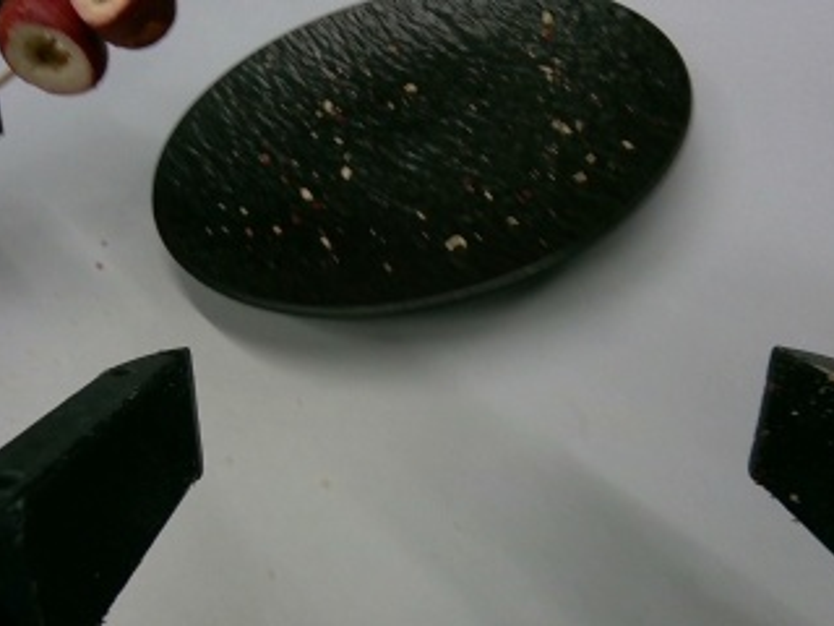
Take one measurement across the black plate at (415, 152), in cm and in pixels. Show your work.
Actual span ≈ 19.3 cm
Opposite edges: (162, 157), (671, 157)
Apparent span = 671 − 162 = 509 px
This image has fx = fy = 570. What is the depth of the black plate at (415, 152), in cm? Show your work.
Distance = focal length × actual span / apparent span = 570 × 19.3 / 509 = 21.6 cm
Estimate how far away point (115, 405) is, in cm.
7.1
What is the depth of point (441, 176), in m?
0.212
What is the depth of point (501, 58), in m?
0.245
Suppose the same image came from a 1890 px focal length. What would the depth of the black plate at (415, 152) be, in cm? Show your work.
Distance = focal length × actual span / apparent span = 1890 × 19.3 / 509 = 71.7 cm
